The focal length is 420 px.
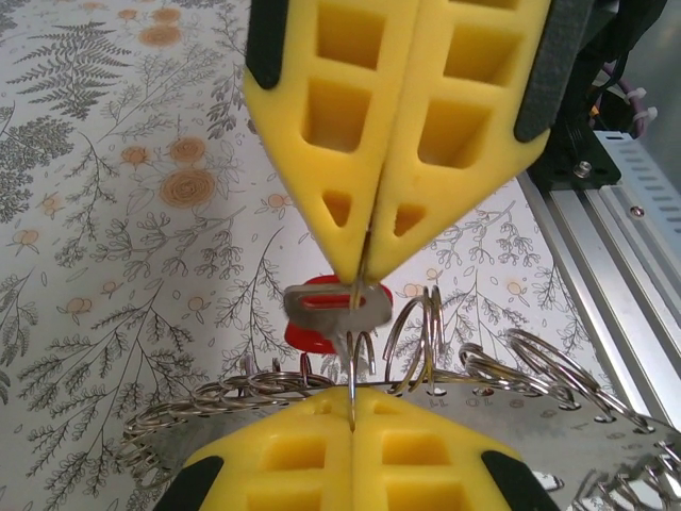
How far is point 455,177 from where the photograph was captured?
6.8 cm

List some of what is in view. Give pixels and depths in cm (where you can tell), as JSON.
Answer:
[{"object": "keyring", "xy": [529, 367]}, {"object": "red key", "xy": [332, 305]}, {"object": "small rings", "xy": [420, 331]}, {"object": "table", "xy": [108, 213], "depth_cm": 28.3}]

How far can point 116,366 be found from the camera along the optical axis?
0.225 m

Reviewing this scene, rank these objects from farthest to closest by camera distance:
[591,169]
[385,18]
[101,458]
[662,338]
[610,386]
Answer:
1. [591,169]
2. [662,338]
3. [610,386]
4. [101,458]
5. [385,18]

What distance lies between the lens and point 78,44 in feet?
1.300

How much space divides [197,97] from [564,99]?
0.313 meters

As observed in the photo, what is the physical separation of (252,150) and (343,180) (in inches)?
11.01

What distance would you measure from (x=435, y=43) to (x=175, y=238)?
248 millimetres

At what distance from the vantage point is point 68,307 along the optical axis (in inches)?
9.54

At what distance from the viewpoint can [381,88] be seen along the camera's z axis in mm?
65

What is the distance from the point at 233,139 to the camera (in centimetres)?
33.4

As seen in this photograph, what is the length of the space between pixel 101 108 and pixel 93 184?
0.297 feet

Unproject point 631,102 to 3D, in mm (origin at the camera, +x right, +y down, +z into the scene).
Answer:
(277, -148, 395)

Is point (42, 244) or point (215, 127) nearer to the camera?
point (42, 244)

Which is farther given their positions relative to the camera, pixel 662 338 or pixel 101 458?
pixel 662 338

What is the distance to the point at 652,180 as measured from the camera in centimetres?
34.3

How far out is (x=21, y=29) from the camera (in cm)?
40.4

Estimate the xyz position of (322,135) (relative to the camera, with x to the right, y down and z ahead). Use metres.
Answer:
(-0.004, -0.024, 0.082)
